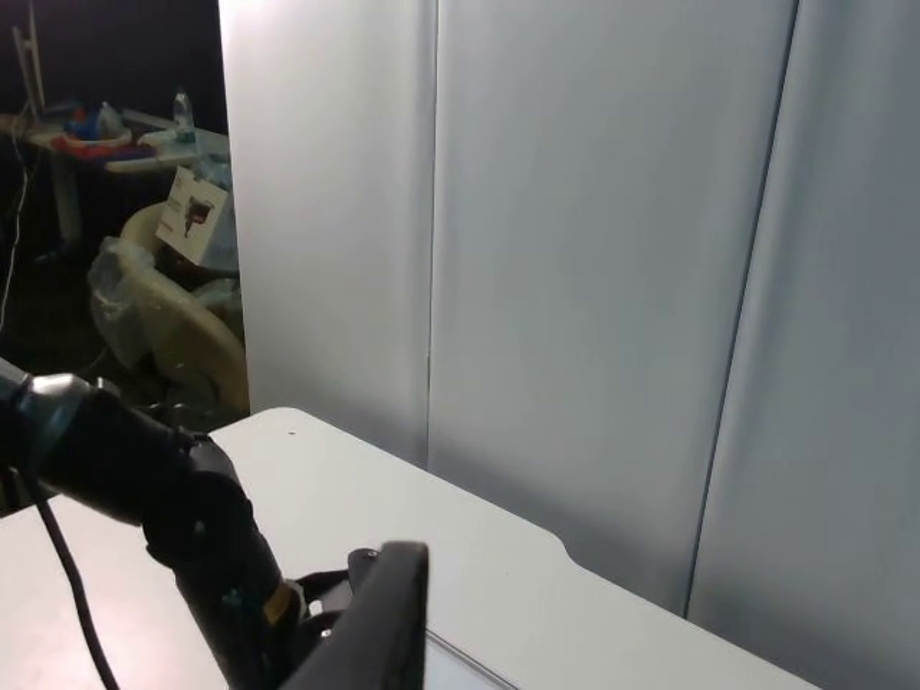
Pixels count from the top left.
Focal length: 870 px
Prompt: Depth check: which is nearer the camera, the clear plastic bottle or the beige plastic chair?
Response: Closer: the beige plastic chair

